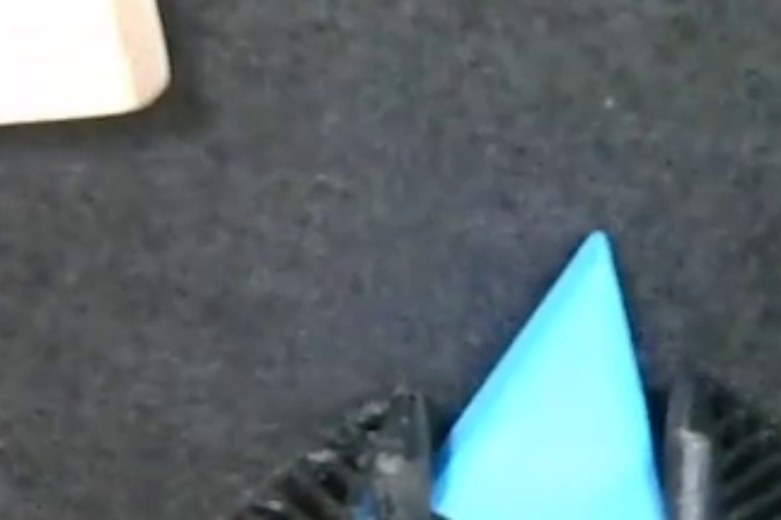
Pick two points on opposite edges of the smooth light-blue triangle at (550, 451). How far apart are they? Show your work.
Actual size ≈ 2.4 cm
Edge pixels: (435, 477), (650, 430)
Size in the image = √((650 - 435)² + (477 - 430)²) = 220 px
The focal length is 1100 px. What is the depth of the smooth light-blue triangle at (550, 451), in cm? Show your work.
Distance from the camera = focal length · actual size / size in the image = 1100 · 2.4 / 220 = 12.0 cm
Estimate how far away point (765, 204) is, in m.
0.108
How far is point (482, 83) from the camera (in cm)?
10.3
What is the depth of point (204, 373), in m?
0.119
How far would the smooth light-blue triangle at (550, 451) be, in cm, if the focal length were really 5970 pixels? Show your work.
Distance from the camera = focal length · actual size / size in the image = 5970 · 2.4 / 220 = 65.1 cm
